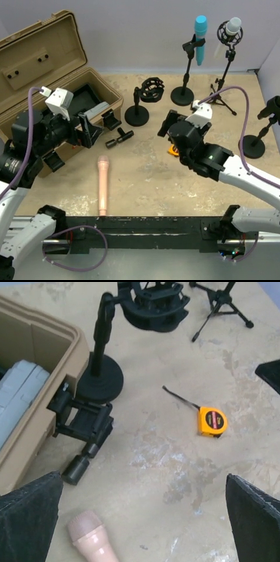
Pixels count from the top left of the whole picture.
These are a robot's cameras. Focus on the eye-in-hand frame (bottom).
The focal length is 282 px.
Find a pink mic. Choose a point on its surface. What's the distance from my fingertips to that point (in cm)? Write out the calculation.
Where the fingertips would meet: pixel (144, 479), depth ≈ 14.8 cm
Pink mic: pixel (97, 549), depth ≈ 37.5 cm
Forward = object depth − fingertip depth = 37.5 − 14.8 = 22.7 cm
Right of the fingertips ≈ -7.5 cm
Down from the fingertips ≈ 13.1 cm
Total distance = √(forward² + right² + down²) = √(22.7² + (-7.5)² + 13.1²) = 27.3 cm
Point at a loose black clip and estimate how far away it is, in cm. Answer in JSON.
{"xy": [77, 467], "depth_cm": 42.3}
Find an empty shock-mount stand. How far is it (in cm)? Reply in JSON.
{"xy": [103, 372], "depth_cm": 52.0}
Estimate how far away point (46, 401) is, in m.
0.30
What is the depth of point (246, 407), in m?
0.61
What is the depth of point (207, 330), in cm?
67.5
